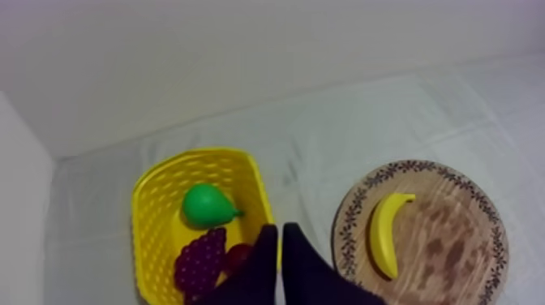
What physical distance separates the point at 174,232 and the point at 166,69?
30.9 centimetres

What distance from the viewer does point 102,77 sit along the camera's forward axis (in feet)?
1.783

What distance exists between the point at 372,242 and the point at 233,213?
0.224 metres

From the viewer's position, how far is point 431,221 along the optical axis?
477mm

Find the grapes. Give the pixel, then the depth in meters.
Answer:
[199,264], 0.436 meters

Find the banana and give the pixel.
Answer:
(384, 235)

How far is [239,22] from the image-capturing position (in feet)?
1.762

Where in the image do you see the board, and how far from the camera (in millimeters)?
(458,251), 434 millimeters

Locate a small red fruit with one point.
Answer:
(238, 255)

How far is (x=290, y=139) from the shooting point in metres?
0.624

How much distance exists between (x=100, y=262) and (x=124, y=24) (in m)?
0.436

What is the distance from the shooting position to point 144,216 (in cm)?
43.2

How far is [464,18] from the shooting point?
61.0 centimetres

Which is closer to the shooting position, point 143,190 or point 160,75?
point 143,190

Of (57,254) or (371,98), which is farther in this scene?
(371,98)

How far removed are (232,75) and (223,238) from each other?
0.327 meters

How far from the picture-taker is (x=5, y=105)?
479mm

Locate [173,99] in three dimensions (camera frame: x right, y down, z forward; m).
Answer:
(-0.207, -0.118, 0.628)

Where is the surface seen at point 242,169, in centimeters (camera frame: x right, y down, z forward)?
(-4.6, 2.0, 48.0)

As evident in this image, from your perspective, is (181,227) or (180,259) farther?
(181,227)

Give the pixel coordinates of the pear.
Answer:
(207, 205)

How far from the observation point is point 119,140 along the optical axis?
0.670 meters
